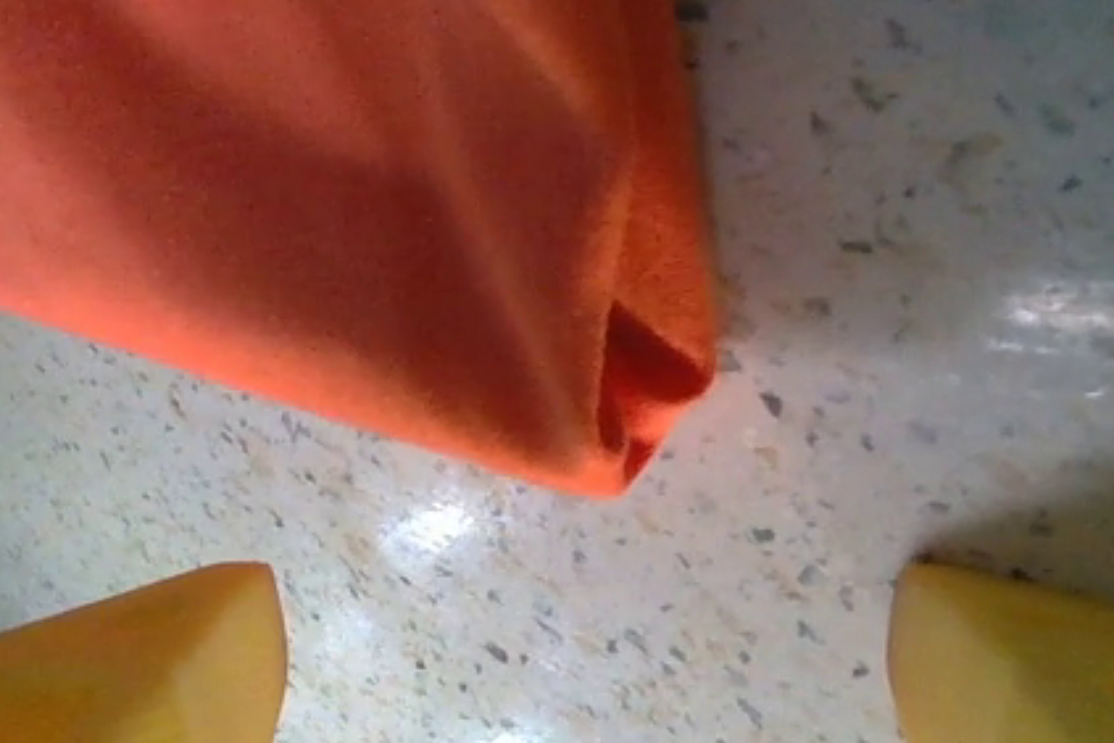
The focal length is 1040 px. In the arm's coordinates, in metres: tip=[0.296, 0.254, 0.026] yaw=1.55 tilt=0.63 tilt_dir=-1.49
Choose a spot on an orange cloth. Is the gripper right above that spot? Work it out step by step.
Orange cloth: at (204, 3)
Where the gripper would land: (679, 510)
Offset right in the image ≈ -0.047 m
Offset up in the image ≈ 0.047 m
Image right, in the arm's axes = (cos(yaw), sin(yaw)) = (cos(1.55), sin(1.55)) = (0.021, 1.000)
Image up, in the arm's axes = (-sin(yaw), cos(yaw)) = (-1.000, 0.021)
Move = offset right × image right + offset up × image up = -0.047 × (0.021, 1.000) + 0.047 × (-1.000, 0.021) = (-0.048, -0.046) m
Target = tip + move = (0.296, 0.254) + (-0.048, -0.046) = (0.248, 0.208) m
Distance to move = √((-0.048)² + (-0.046)²) = 0.066 m
Lined up (within 0.02 m)? 0.066 ≥ 0.02, so no
